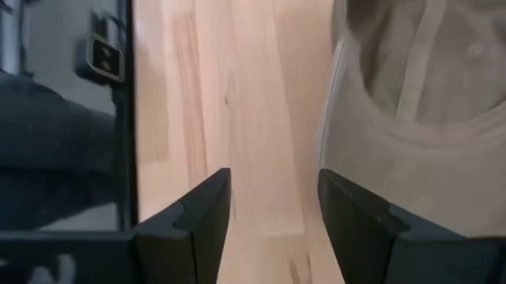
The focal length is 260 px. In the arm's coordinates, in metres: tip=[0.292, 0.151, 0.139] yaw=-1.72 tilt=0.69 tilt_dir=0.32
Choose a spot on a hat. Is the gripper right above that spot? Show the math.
Hat: pixel (420, 118)
Going straight down, the gripper lands at: (316, 195)
Offset right in the picture ≈ 0.091 m
Offset up in the picture ≈ 0.063 m
Picture right, in the arm's axes = (cos(yaw), sin(yaw)) = (cos(-1.72), sin(-1.72)) = (-0.149, -0.989)
Picture up, in the arm's axes = (-sin(yaw), cos(yaw)) = (0.989, -0.149)
Move = offset right × picture right + offset up × picture up = 0.091 × (-0.149, -0.989) + 0.063 × (0.989, -0.149) = (0.049, -0.099) m
Target = tip + move = (0.292, 0.151) + (0.049, -0.099) = (0.341, 0.052) m
Length of the move = √(0.049² + (-0.099)²) = 0.110 m
Lined up (within 0.02 m)? 0.110 ≥ 0.02, so no
